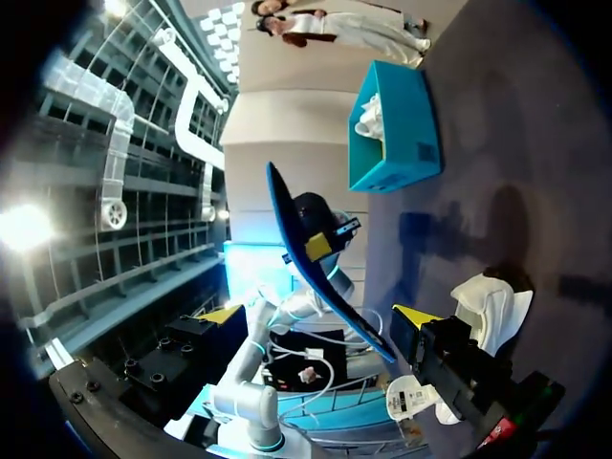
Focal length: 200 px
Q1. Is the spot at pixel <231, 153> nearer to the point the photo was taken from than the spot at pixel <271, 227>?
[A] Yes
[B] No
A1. A

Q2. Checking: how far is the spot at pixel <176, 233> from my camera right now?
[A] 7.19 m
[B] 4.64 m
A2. B

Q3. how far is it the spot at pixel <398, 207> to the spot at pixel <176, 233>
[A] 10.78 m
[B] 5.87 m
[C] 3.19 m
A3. B

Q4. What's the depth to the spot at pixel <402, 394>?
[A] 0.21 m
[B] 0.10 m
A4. A

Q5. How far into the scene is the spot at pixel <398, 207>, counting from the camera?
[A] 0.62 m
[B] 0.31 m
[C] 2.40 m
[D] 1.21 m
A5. A

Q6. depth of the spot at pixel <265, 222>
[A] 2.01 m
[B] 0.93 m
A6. A

